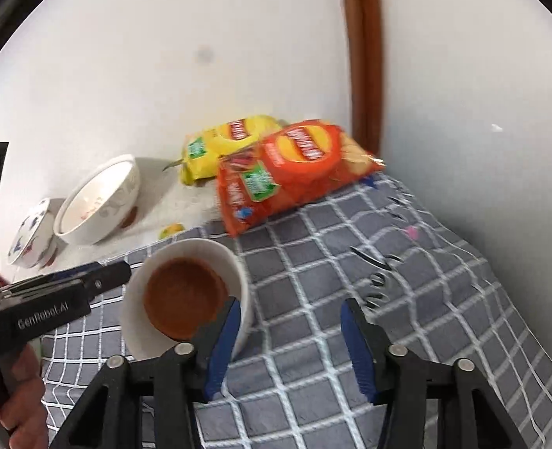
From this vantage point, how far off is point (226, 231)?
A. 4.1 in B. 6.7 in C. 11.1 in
C
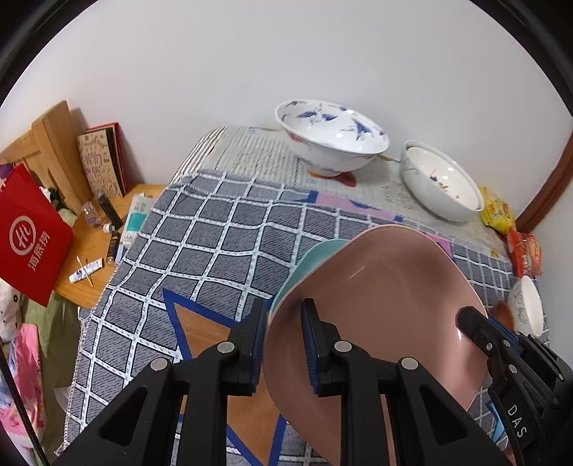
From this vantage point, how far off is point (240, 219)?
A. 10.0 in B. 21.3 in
A
